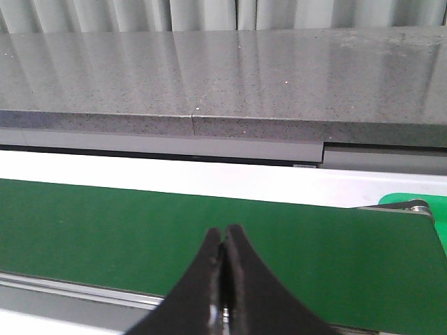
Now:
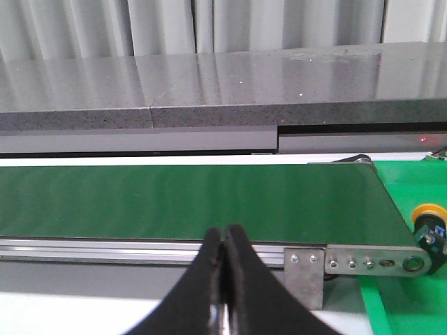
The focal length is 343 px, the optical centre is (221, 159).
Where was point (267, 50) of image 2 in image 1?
[314, 29]
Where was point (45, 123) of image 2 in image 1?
[88, 124]
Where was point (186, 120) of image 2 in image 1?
[228, 130]
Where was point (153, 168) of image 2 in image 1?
[196, 199]
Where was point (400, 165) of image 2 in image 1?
out of view
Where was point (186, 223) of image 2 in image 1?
hidden
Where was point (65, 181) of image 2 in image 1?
[111, 208]
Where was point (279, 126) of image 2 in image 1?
[325, 142]
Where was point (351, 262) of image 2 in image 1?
out of view
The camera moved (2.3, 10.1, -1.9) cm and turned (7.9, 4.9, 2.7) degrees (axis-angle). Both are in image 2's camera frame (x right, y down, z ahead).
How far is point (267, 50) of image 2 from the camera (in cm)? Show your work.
Same point in image 1: (314, 29)
Lens distortion: small
Corrected for the turn = (314, 29) rotated by (-7.9, -4.9, -2.7) degrees = (275, 79)
Shift in y = 79 - 50 = 29 px
Pixels from centre = 79 - 159 = -80 px
Depth = (focal length · move down - pixels from centre · move ahead) / shift = (343 · 10.1 - (-80) · (-1.9)) / 29 = (3464.3 - 152) / 29 = 3312.3 / 29 = 114.2 cm
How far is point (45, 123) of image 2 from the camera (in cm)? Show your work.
Same point in image 1: (88, 124)
Lens distortion: small
Corrected for the turn = (88, 124) rotated by (-7.9, -4.9, -2.7) degrees = (53, 178)
Shift in y = 178 - 123 = 55 px
Pixels from centre = 178 - 159 = 19 px
Depth = (focal length · move down - pixels from centre · move ahead) / shift = (343 · 10.1 - 19 · (-1.9)) / 55 = (3464.3 - (-36.1)) / 55 = 3500.4 / 55 = 63.6 cm
